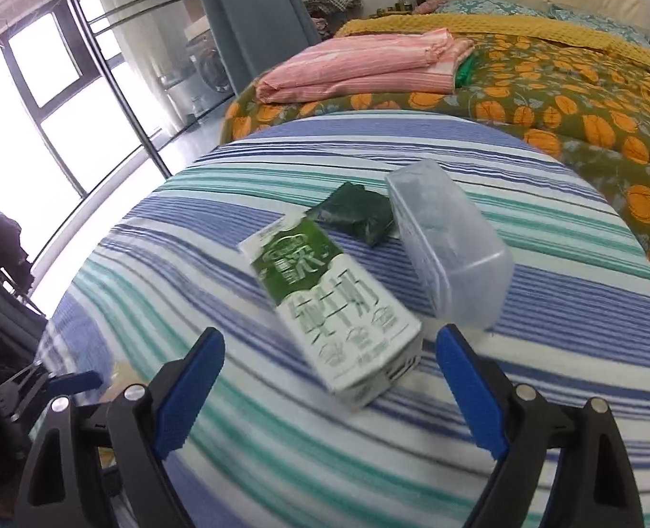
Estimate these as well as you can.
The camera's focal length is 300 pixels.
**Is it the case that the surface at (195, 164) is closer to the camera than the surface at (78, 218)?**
yes

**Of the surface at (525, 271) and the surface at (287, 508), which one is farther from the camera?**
The surface at (525, 271) is deeper.

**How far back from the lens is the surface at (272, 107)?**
Its depth is about 0.474 meters.

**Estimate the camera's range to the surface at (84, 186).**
I'd estimate 2.169 meters.

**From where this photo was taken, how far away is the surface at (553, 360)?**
Maybe 0.116 meters.

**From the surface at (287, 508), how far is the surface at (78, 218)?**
Just about 3.179 meters.

